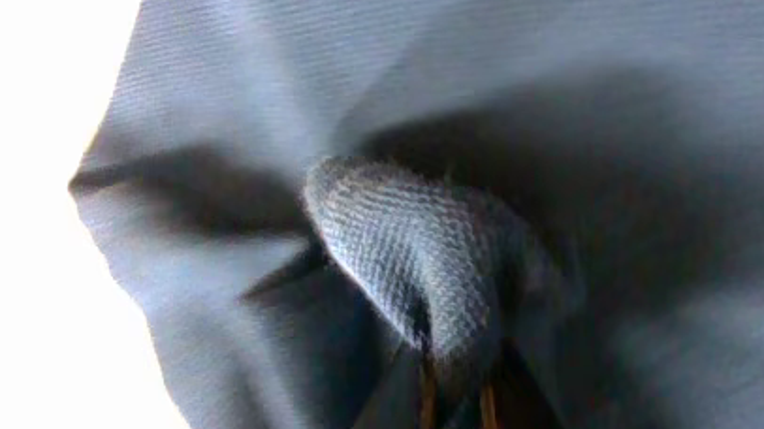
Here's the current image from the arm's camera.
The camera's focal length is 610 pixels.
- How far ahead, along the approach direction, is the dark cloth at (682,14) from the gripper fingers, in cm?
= 0.9
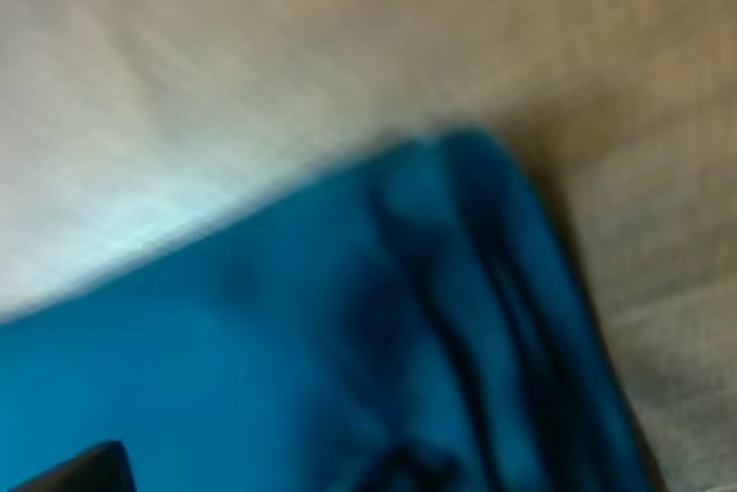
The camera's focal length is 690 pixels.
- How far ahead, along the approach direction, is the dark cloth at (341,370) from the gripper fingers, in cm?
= 4.8
